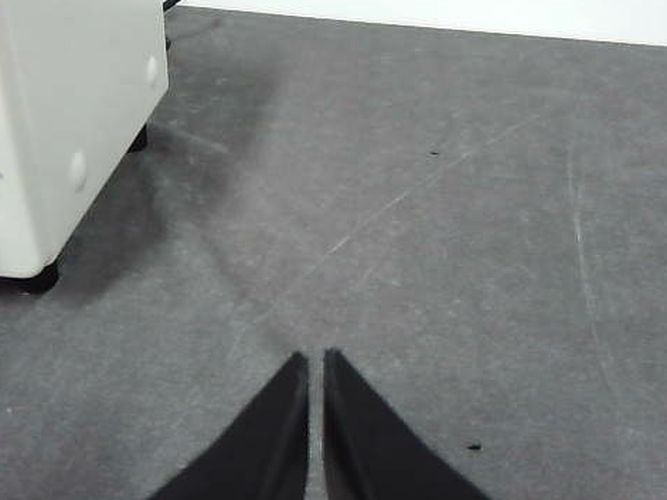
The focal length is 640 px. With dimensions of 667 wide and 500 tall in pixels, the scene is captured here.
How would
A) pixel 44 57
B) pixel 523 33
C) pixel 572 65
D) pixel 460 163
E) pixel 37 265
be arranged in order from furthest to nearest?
pixel 523 33 > pixel 572 65 > pixel 460 163 > pixel 37 265 > pixel 44 57

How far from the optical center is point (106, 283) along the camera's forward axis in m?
0.31

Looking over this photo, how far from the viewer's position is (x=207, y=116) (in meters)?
0.47

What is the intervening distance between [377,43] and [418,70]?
0.07 m

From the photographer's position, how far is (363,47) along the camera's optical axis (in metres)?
0.61

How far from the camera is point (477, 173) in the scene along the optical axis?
43.3cm

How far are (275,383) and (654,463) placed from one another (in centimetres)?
21.3

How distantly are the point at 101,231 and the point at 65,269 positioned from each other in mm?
35

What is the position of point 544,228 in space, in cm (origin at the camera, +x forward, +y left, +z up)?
(38.7, -12.6, 1.3)

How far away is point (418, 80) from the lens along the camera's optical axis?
1.838 feet

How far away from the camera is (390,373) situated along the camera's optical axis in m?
0.28

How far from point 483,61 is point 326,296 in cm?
38.6

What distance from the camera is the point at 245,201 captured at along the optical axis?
381 mm

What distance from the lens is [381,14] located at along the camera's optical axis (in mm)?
677

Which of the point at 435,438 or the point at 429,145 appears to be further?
the point at 429,145

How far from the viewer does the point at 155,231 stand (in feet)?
1.14

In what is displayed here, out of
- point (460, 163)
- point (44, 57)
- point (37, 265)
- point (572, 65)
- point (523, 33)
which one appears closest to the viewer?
point (44, 57)

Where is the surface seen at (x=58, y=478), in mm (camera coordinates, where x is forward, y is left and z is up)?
(229, 97, -81)

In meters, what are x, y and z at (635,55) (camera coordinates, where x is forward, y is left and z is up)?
(0.663, -0.311, 0.201)

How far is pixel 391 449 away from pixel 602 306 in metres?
0.28

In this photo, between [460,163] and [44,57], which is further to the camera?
[460,163]

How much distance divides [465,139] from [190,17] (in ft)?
1.11

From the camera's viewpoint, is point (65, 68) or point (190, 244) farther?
point (190, 244)
